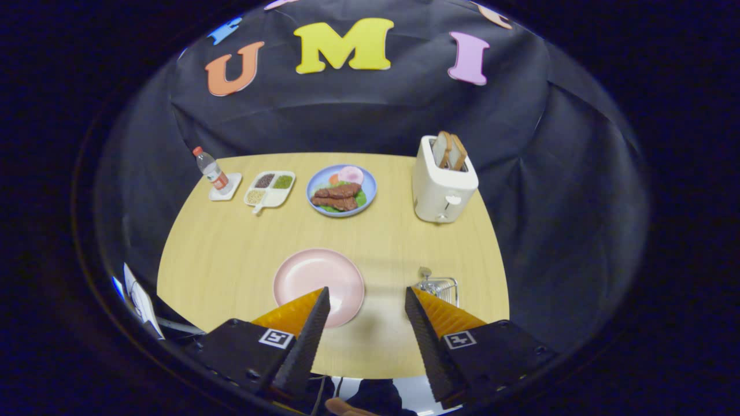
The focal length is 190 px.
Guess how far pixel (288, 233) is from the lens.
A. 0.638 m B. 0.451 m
B. 0.451 m
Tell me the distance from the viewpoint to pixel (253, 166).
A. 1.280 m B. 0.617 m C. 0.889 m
B. 0.617 m
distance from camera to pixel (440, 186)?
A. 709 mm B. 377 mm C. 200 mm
B. 377 mm
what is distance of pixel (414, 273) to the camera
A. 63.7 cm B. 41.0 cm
B. 41.0 cm
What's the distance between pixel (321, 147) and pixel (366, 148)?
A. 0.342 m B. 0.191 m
B. 0.191 m
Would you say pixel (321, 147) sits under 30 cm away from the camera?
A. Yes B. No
B. No
